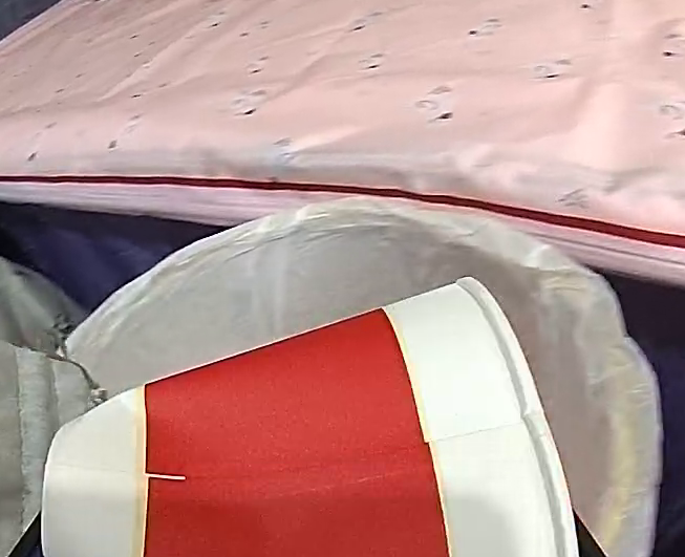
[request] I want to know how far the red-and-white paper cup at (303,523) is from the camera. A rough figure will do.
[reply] 9 centimetres
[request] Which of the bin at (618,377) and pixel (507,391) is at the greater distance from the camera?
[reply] the bin at (618,377)
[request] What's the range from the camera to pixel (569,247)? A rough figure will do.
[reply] 25 centimetres
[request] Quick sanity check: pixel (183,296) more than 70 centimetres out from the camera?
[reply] no
